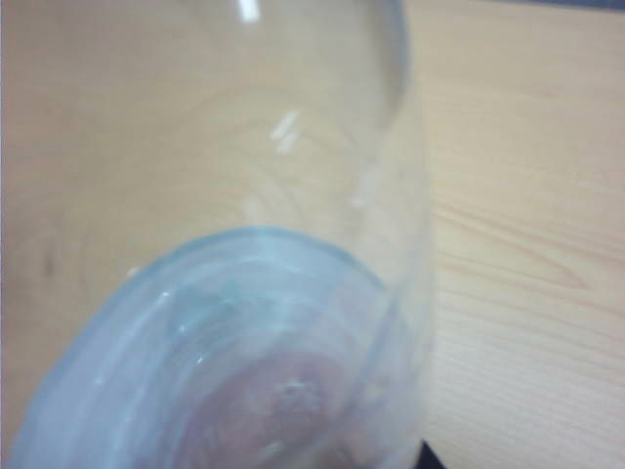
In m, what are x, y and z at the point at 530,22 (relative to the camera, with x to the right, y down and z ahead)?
(0.214, -0.211, 0.449)

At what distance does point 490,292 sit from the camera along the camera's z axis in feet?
0.751

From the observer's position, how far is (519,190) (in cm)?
28.1

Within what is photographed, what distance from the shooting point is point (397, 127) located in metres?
0.339

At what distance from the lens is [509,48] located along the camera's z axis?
1.359ft

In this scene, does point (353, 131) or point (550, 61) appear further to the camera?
point (550, 61)

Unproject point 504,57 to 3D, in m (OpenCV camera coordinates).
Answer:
(0.168, -0.159, 0.403)

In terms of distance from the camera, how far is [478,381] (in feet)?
0.646

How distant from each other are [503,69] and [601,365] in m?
0.278

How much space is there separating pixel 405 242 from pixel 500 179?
0.282 ft

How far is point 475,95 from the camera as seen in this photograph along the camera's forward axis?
0.362 metres

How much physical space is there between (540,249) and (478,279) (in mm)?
43

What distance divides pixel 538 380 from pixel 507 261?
6.8cm

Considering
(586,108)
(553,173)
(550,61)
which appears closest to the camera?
(553,173)

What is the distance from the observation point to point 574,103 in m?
0.344

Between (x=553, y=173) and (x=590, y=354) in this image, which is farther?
(x=553, y=173)

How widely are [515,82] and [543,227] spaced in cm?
17.0

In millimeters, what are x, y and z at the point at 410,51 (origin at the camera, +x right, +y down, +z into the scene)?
(88, -172, 423)

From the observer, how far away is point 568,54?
399 mm

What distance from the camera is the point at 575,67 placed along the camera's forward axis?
38.2 cm

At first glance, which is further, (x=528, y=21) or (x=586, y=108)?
(x=528, y=21)

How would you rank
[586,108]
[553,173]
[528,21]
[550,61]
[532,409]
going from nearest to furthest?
[532,409] < [553,173] < [586,108] < [550,61] < [528,21]

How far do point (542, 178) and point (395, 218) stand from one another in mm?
102
